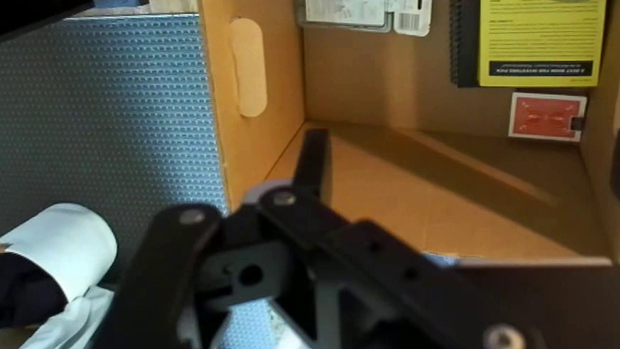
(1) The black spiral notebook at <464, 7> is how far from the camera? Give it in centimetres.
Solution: approx. 64.7 cm
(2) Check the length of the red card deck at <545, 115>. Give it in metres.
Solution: approx. 0.092 m
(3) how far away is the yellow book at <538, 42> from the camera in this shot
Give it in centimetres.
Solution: approx. 61.8 cm
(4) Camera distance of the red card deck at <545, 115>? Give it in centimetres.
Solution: approx. 68.0 cm
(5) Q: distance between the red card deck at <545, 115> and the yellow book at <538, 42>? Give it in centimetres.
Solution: approx. 11.1 cm
